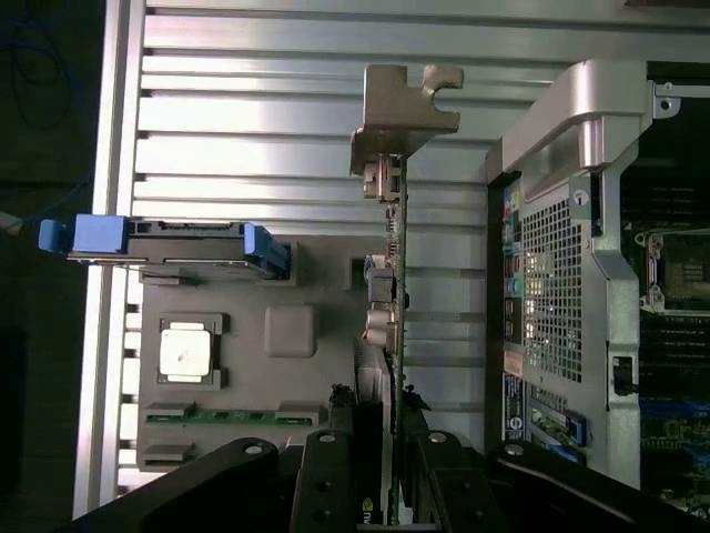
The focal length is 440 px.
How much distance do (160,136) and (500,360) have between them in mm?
368

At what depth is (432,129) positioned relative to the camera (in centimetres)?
11.5

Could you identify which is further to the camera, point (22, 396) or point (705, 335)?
point (22, 396)

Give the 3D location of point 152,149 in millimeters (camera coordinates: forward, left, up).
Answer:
(401, 186, 113)

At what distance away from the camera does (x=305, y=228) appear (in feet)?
1.306

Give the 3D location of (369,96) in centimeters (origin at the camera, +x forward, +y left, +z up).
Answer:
(11.5, -0.4, 4.6)

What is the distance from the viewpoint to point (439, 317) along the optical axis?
1.288 ft

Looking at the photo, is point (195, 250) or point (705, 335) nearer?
point (195, 250)

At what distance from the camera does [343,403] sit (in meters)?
0.135

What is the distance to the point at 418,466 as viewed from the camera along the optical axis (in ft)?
0.331

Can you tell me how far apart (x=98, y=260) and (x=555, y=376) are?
286 mm

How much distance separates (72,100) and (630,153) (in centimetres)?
147.2

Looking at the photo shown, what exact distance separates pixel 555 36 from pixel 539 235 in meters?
0.229

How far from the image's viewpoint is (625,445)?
0.219 meters

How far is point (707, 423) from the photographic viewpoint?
36.8cm

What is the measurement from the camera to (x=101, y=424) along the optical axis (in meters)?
0.386

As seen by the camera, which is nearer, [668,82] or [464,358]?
[668,82]
